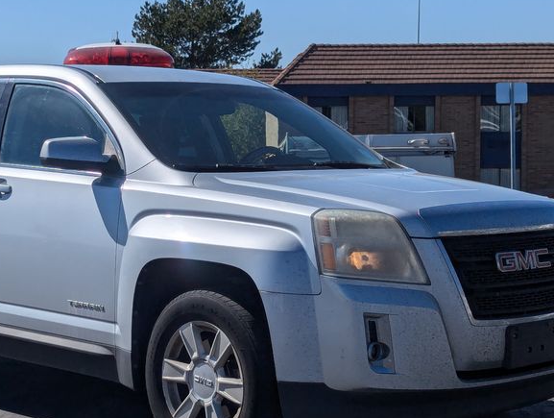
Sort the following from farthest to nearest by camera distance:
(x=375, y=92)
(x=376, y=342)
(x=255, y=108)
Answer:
(x=375, y=92) → (x=255, y=108) → (x=376, y=342)

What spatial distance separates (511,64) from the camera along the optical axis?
43.0 m

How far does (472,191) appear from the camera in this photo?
532 cm

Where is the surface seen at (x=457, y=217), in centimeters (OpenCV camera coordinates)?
(76, 4, 488)

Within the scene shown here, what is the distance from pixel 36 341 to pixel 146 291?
2.55ft

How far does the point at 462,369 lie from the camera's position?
4792mm

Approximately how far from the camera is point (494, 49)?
4340 cm

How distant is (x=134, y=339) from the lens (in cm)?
534

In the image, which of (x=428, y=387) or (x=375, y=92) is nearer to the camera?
(x=428, y=387)

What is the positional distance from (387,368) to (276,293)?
547mm

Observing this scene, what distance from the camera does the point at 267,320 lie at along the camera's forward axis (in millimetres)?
4831

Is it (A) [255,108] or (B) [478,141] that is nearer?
(A) [255,108]

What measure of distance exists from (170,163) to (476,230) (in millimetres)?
1484

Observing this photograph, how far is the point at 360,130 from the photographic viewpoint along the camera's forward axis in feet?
139

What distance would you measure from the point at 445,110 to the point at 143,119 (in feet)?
126

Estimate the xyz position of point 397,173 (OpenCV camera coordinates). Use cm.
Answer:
(62, -18, 590)

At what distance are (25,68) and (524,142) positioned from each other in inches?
1584

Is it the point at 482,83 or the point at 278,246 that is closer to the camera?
the point at 278,246

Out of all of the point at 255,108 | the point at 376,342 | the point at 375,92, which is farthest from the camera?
the point at 375,92

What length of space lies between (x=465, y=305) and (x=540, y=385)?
0.67 m

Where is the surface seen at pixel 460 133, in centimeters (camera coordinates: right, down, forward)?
(692, -287, 4385)

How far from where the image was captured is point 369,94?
42.0 metres

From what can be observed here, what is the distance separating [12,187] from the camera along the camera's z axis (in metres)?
5.90
